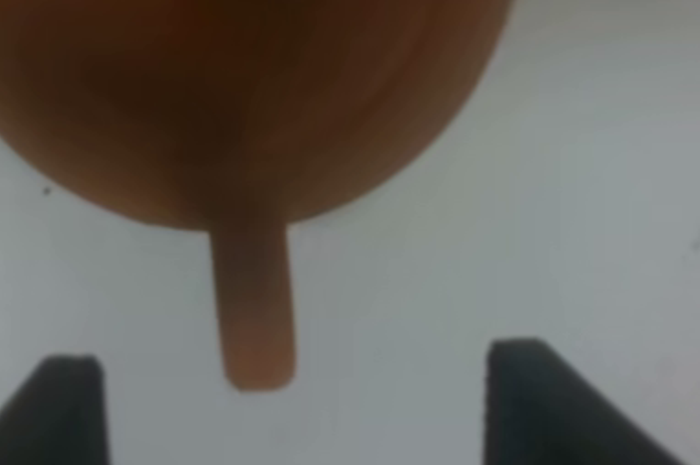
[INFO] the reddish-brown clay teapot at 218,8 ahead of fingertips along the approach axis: 45 millimeters
